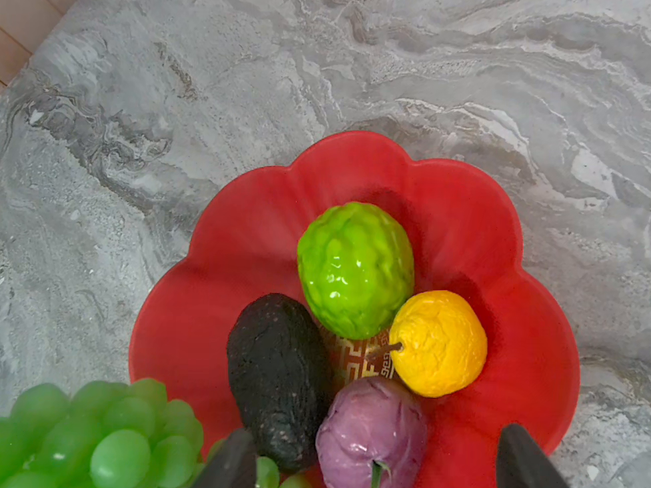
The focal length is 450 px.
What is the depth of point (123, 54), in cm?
52.1
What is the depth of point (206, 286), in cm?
30.4
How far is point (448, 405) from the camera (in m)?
0.25
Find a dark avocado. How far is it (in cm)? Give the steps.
Pixel: (278, 361)
Edge pixels: (234, 398), (330, 367)
Size in the image = √((330 - 234)² + (398 - 367)²) = 101 px
True size ≈ 5.3 cm
Depth = focal length · true size / size in the image = 450 · 5.3 / 101 = 23.6 cm
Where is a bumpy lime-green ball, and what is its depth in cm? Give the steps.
Pixel: (354, 247)
Edge pixels: (311, 312), (399, 224)
Size in the image = √((399 - 311)² + (312 - 224)²) = 124 px
True size ≈ 6.7 cm
Depth = focal length · true size / size in the image = 450 · 6.7 / 124 = 24.3 cm
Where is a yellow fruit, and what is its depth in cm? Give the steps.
Pixel: (438, 361)
Edge pixels: (392, 357), (483, 327)
Size in the image = √((483 - 392)² + (357 - 327)²) = 96 px
True size ≈ 5.0 cm
Depth = focal length · true size / size in the image = 450 · 5.0 / 96 = 23.4 cm
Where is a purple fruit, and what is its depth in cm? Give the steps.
Pixel: (372, 439)
Edge pixels: (324, 421), (418, 467)
Size in the image = √((418 - 324)² + (467 - 421)²) = 105 px
True size ≈ 5.0 cm
Depth = focal length · true size / size in the image = 450 · 5.0 / 105 = 21.4 cm
